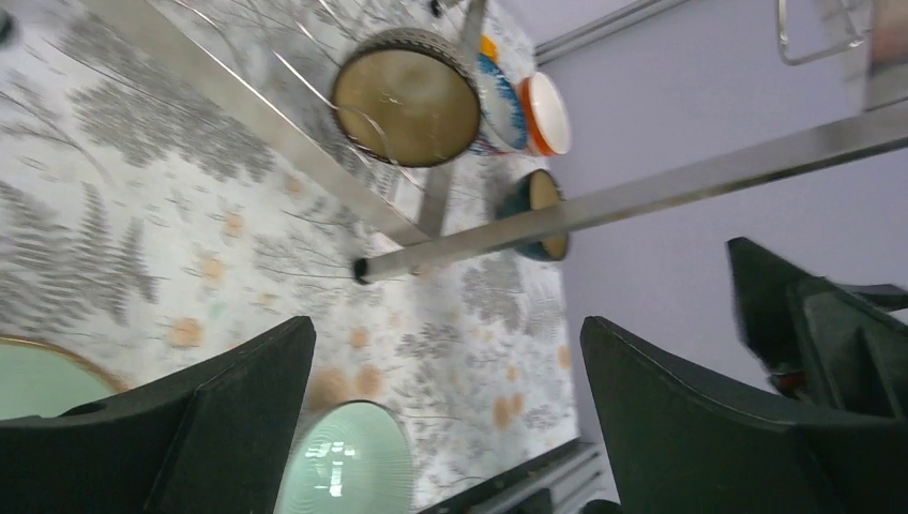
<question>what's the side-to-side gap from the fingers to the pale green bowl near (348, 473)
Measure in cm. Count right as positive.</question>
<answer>-7</answer>
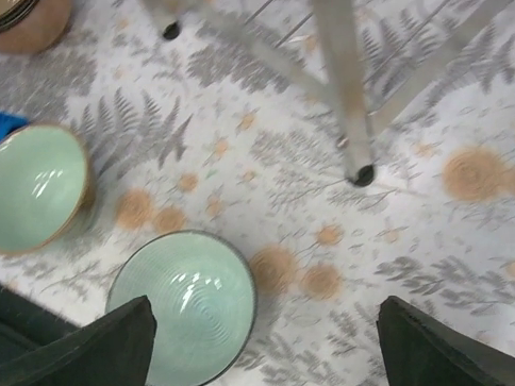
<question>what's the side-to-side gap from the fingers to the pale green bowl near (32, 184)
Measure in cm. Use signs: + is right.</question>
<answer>-22</answer>
